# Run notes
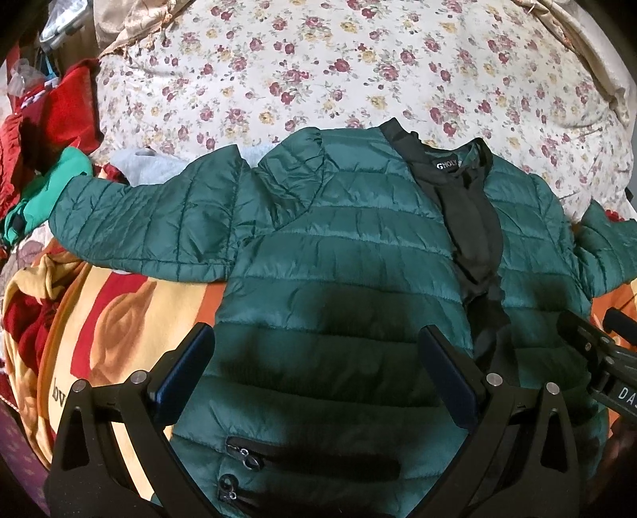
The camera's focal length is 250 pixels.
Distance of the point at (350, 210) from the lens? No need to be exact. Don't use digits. twenty-five centimetres
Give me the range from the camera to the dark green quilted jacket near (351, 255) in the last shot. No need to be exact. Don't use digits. twenty-two centimetres
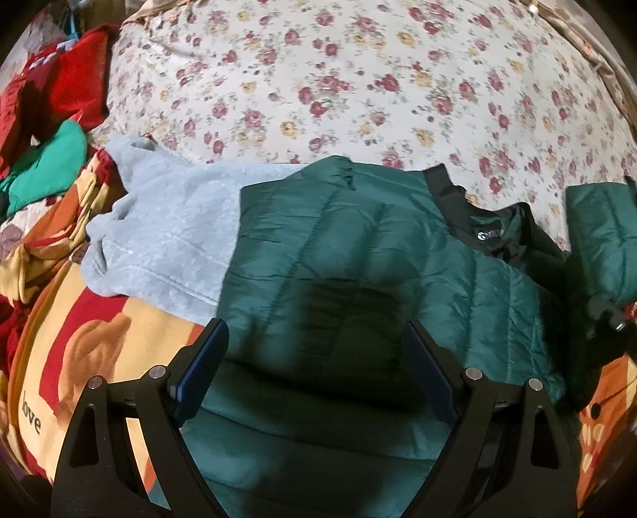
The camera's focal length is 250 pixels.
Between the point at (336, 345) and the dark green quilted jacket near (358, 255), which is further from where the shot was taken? the dark green quilted jacket near (358, 255)
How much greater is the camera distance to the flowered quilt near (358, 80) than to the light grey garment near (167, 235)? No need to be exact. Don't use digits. four centimetres
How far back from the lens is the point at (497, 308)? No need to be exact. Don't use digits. seventeen centimetres
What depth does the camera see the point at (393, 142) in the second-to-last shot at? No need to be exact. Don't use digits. twenty-seven centimetres
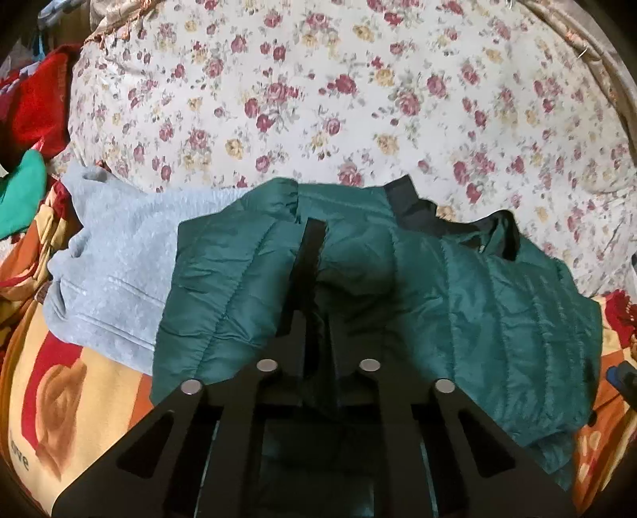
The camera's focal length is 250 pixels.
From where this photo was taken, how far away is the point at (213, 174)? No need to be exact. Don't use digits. twenty-seven centimetres
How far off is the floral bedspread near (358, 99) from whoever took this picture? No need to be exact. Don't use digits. twenty-three centimetres
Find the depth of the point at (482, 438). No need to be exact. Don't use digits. four centimetres
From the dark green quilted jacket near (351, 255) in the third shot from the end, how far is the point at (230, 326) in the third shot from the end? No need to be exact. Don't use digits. twelve centimetres
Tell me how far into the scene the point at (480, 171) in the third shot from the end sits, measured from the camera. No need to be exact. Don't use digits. twenty-seven centimetres
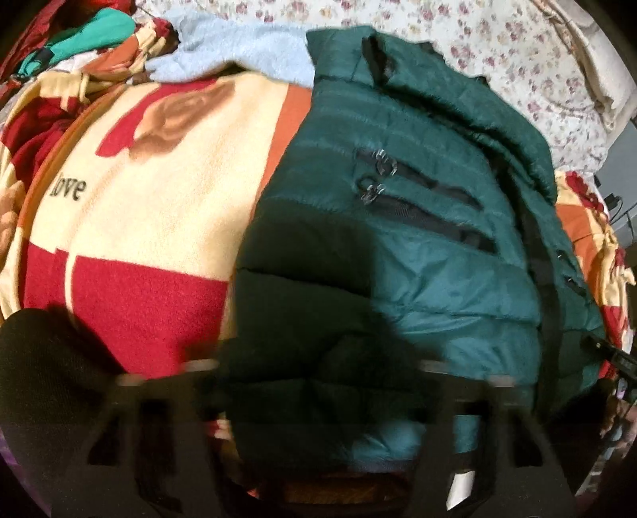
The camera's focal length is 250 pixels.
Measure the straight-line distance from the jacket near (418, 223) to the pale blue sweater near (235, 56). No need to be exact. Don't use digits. twenty-seven centimetres
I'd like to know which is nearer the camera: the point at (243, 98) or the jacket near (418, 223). the jacket near (418, 223)
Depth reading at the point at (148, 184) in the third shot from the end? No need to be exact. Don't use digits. twenty-seven centimetres
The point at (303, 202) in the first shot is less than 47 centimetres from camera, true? yep
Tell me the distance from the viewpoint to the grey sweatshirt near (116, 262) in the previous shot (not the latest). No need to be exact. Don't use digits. nineteen centimetres
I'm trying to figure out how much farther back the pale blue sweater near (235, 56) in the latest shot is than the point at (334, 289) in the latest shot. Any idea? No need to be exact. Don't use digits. nine centimetres
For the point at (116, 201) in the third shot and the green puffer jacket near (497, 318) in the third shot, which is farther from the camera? the point at (116, 201) in the third shot
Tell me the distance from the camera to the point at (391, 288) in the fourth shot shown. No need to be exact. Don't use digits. eleven centimetres
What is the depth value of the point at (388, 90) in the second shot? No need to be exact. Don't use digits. twenty-five centimetres
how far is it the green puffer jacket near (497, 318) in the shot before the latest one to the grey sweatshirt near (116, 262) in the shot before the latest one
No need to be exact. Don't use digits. thirty-four centimetres
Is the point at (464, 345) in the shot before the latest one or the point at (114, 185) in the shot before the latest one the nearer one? the point at (464, 345) in the shot before the latest one
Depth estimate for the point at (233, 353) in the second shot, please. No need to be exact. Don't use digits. fifteen centimetres
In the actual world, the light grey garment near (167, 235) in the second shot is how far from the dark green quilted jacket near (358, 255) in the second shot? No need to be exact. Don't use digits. eighteen centimetres
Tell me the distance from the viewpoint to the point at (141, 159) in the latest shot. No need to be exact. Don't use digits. fourteen centimetres
